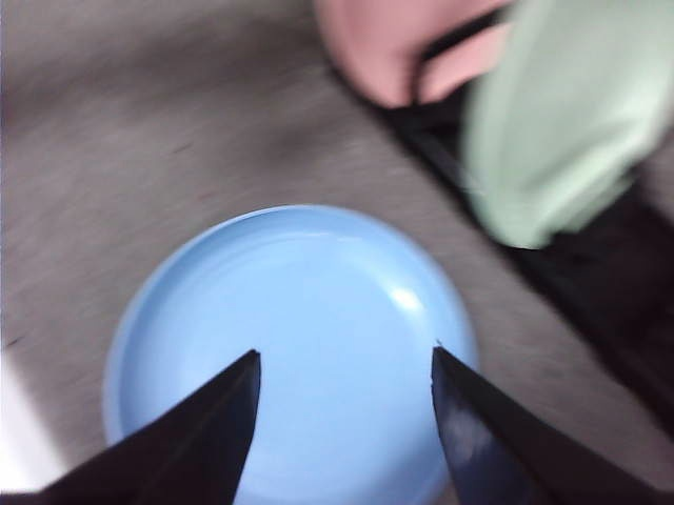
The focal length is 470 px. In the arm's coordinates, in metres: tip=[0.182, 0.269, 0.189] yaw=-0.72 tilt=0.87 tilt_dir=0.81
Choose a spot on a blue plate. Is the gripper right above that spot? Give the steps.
Blue plate: at (306, 317)
Spot straight below the gripper: (330, 444)
Error right in the image ≈ -0.017 m
Error up in the image ≈ 0.073 m
Image right, in the arm's axes = (cos(yaw), sin(yaw)) = (cos(-0.72), sin(-0.72)) = (0.752, -0.659)
Image up, in the arm's axes = (-sin(yaw), cos(yaw)) = (0.659, 0.752)
Move = error right × image right + error up × image up = -0.017 × (0.752, -0.659) + 0.073 × (0.659, 0.752) = (0.035, 0.066) m
Goal = tip + move = (0.182, 0.269) + (0.035, 0.066) = (0.217, 0.335) m
Distance to move = √(0.035² + 0.066²) = 0.075 m
Lined up (within 0.02 m)? 0.075 ≥ 0.02, so no
